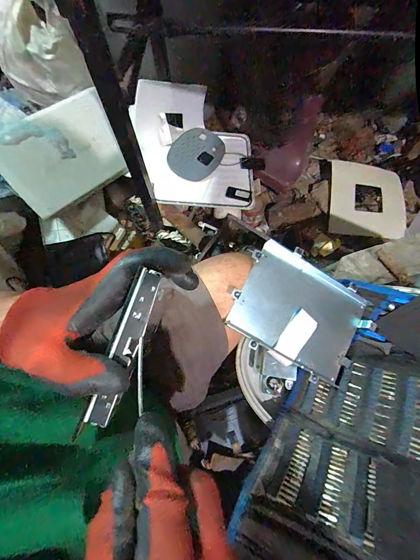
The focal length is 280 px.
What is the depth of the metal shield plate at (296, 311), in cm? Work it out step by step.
Opposite edges: (246, 281), (353, 339)
Actual span ≈ 18.1 cm
Span in pixels = sqrt((353 - 246)^2 + (339 - 281)^2) = 122 px
Distance from the camera = focal length * actual span / span in pixels = 280 * 18.1 / 122 = 41.5 cm
